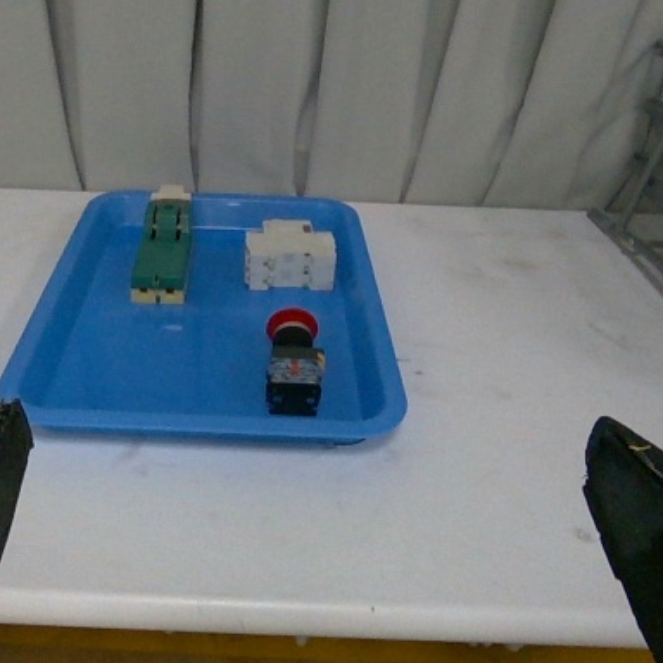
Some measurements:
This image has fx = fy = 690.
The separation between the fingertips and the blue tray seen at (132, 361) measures 426 mm.
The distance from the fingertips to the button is 371 mm.
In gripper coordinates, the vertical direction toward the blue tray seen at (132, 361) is down.
